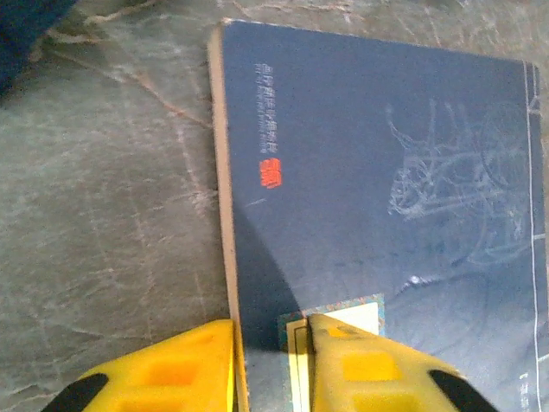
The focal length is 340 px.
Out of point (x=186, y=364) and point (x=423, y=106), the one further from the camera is point (x=423, y=106).
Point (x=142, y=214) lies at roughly 0.09 metres from the camera.
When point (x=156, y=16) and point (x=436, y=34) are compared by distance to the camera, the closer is point (x=156, y=16).
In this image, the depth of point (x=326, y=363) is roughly 0.07 metres.
